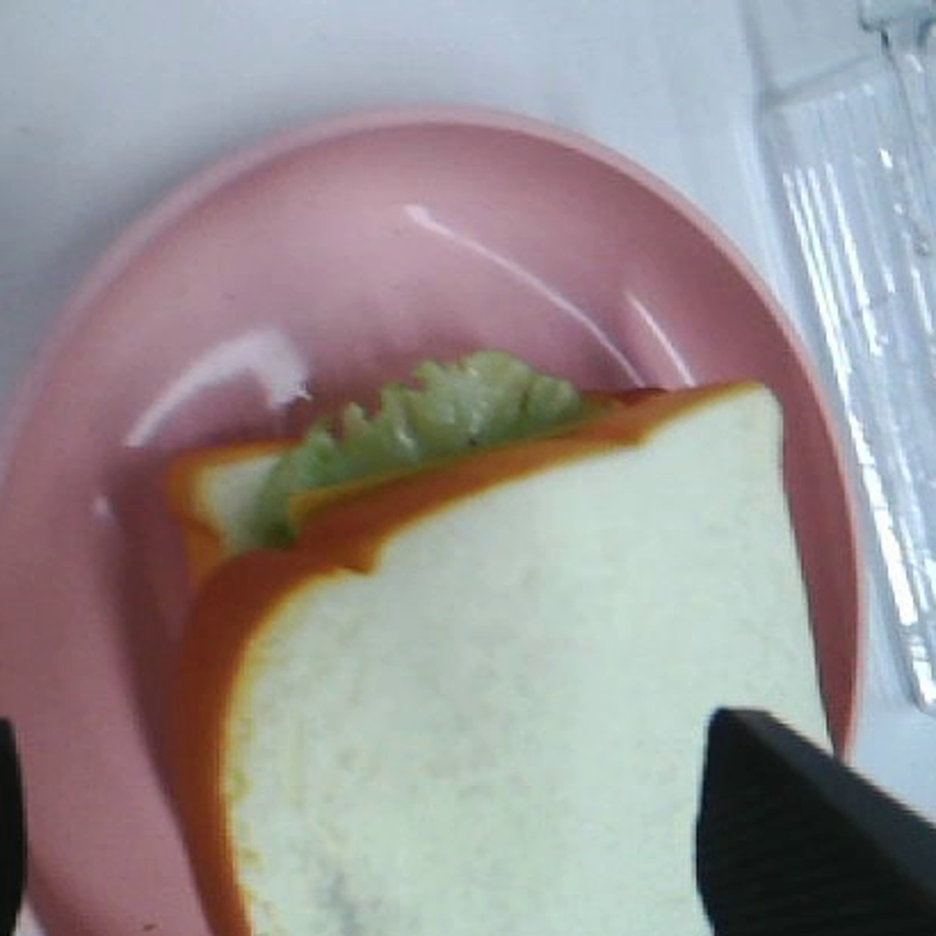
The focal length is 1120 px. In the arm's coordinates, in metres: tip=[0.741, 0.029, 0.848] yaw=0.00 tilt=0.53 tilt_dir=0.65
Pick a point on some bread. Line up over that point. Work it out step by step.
Bread: at (446, 702)
Where the gripper would land: (107, 632)
Offset right in the image ≈ 0.048 m
Offset up in the image ≈ -0.007 m
Image right, in the arm's axes = (cos(yaw), sin(yaw)) = (cos(0.00), sin(0.00)) = (1.000, 0.000)
Image up, in the arm's axes = (-sin(yaw), cos(yaw)) = (0.000, 1.000)
Move = offset right * image right + offset up * image up = 0.048 * (1.000, 0.000) + (-0.007) * (0.000, 1.000) = (0.048, -0.007) m
Target = tip + move = (0.741, 0.029) + (0.048, -0.007) = (0.789, 0.022) m
Length of the move = sqrt(0.048^2 + (-0.007)^2) = 0.049 m
Lined up before the move (within 0.02 m)? 0.049 >= 0.02, so no
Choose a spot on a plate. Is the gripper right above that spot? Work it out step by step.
Plate: at (366, 245)
Where the gripper would land: (107, 632)
Offset right in the image ≈ 0.053 m
Offset up in the image ≈ 0.079 m
Image right, in the arm's axes = (cos(yaw), sin(yaw)) = (cos(0.00), sin(0.00)) = (1.000, 0.000)
Image up, in the arm's axes = (-sin(yaw), cos(yaw)) = (0.000, 1.000)
Move = offset right * image right + offset up * image up = 0.053 * (1.000, 0.000) + 0.079 * (0.000, 1.000) = (0.053, 0.079) m
Target = tip + move = (0.741, 0.029) + (0.053, 0.079) = (0.794, 0.108) m
Length of the move = sqrt(0.053^2 + 0.079^2) = 0.095 m
Lined up (within 0.02 m)? 0.095 >= 0.02, so no
